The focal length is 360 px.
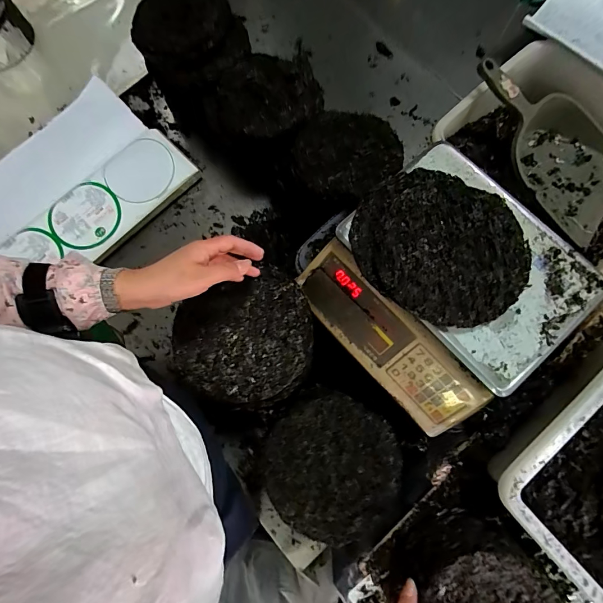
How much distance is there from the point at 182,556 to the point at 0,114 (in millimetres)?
1561

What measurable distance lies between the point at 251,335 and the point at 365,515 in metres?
0.313

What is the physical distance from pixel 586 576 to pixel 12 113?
70.21 inches

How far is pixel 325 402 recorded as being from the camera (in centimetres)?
55.9

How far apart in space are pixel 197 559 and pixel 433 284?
0.392 metres

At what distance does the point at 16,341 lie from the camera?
24.1 cm

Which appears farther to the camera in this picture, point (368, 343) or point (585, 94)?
point (585, 94)

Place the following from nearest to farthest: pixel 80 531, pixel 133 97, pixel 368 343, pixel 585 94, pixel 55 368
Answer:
pixel 80 531 < pixel 55 368 < pixel 368 343 < pixel 585 94 < pixel 133 97

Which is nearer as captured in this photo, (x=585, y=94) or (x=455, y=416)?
(x=455, y=416)

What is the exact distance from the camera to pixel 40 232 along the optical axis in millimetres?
777

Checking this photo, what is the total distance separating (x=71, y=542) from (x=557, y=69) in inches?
36.26

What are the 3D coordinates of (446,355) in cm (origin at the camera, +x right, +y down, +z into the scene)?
(20.5, 7.6, 50.5)

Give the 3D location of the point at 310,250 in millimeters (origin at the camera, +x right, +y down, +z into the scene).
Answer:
(17, -92, 643)

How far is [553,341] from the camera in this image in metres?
0.476

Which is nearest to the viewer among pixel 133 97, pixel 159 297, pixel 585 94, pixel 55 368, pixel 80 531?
pixel 80 531

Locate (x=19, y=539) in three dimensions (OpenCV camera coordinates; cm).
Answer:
(-13.4, 11.3, 16.9)

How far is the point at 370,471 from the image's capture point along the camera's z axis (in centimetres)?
53.5

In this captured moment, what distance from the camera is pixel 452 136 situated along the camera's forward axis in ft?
2.182

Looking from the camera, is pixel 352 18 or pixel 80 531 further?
pixel 352 18

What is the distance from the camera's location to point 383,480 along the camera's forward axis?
20.92 inches

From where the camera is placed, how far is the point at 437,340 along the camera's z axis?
506 millimetres

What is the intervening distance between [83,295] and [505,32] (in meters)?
1.077

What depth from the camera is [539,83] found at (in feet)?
2.151
